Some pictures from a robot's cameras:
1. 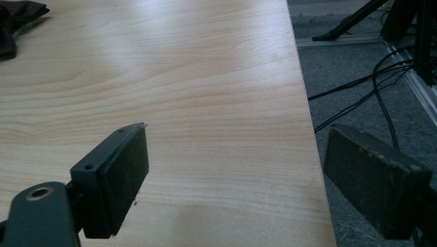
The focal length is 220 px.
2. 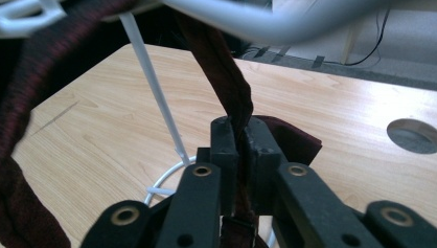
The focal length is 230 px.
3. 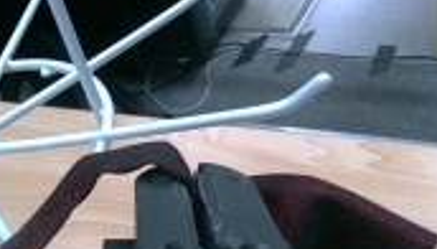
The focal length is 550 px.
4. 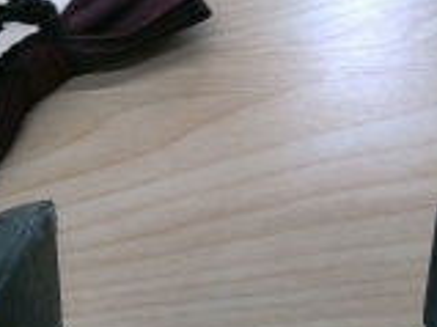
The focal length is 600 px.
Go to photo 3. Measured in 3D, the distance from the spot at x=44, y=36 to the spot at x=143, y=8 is 29.9 cm.
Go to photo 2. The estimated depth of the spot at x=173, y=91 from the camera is 36.8 cm.
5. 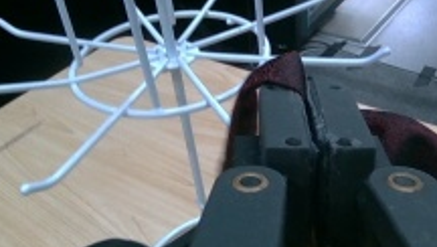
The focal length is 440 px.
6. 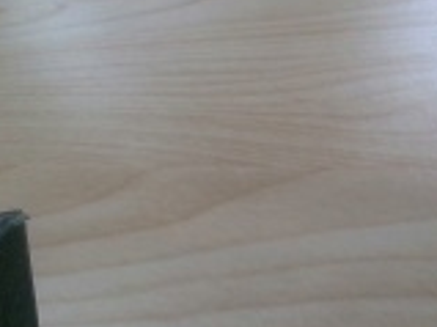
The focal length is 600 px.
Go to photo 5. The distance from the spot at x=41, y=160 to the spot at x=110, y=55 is 21.3 cm.
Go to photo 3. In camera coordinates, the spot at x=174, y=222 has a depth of 8.6 cm.
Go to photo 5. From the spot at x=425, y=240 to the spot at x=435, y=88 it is 162.8 cm.
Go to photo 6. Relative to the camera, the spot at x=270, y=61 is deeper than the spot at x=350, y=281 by 6.6 cm.
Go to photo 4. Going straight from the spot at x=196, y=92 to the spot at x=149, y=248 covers 6.1 cm.
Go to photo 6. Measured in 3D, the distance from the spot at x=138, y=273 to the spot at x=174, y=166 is 4.0 cm.
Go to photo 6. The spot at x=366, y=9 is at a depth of 22.5 cm.
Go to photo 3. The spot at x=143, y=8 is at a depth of 160.1 cm.
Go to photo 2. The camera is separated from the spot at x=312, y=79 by 33.0 cm.
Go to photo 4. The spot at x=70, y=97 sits 20.4 cm from the camera.
